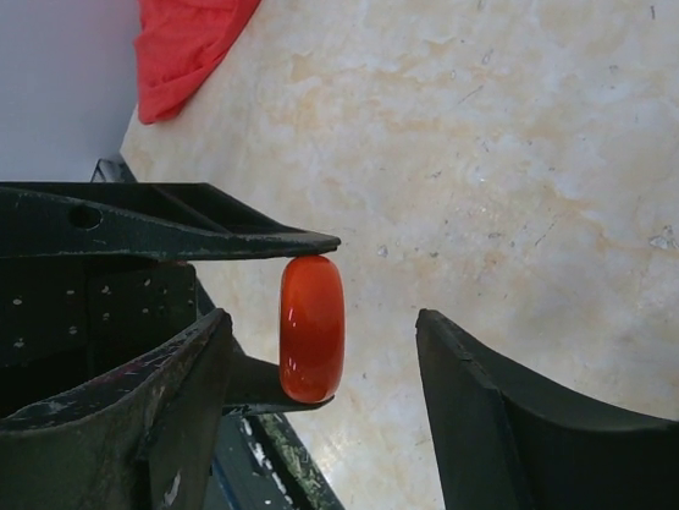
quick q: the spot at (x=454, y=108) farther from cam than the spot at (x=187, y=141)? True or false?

false

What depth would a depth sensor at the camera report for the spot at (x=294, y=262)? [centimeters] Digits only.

15.5

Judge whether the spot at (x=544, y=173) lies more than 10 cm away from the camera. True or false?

true

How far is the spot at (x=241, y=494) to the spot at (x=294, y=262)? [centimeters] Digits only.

34.4

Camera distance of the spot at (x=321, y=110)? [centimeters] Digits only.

40.9

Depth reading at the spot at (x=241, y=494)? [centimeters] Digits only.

41.9

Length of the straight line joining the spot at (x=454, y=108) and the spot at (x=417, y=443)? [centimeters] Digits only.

22.1

